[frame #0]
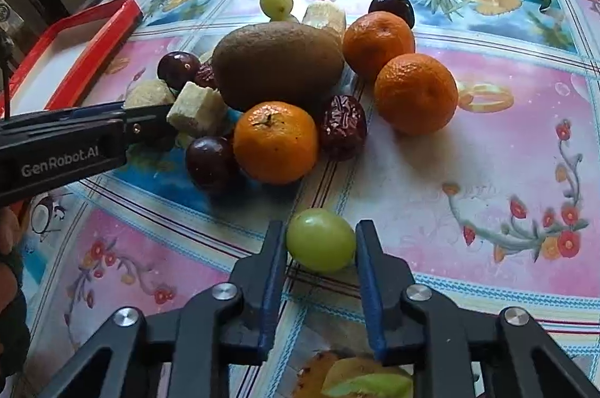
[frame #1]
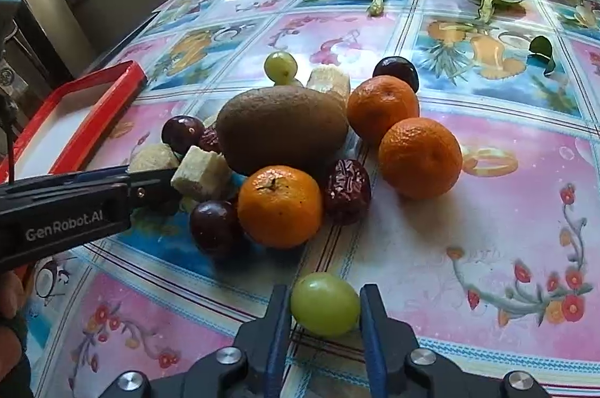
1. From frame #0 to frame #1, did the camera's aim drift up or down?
up
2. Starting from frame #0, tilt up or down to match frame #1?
up
